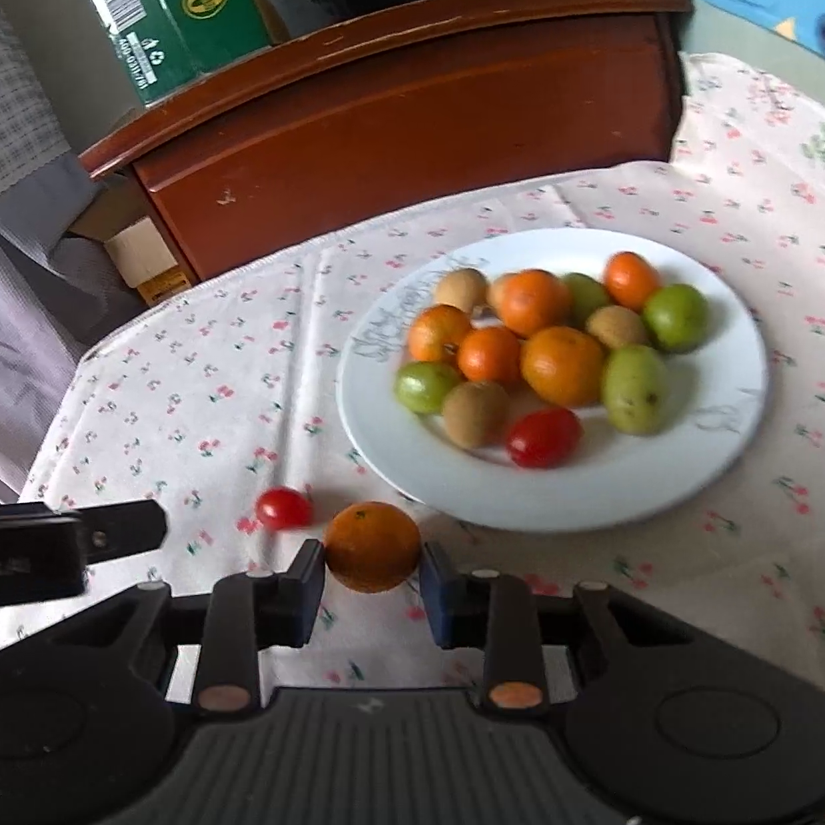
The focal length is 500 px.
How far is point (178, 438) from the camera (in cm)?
28.9
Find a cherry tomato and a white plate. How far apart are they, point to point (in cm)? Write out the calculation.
Cherry tomato: pixel (282, 508), depth: about 20.7 cm
White plate: pixel (709, 421), depth: about 16.1 cm
Offset across the image: about 17.4 cm
Depth offset = 20.7 - 16.1 = 4.6 cm
Straight-line distance = sqrt(offset across the image^2 + depth offset^2) = sqrt(17.4^2 + 4.6^2) = 18.0 cm
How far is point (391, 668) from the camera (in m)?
0.157
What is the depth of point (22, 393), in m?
0.528
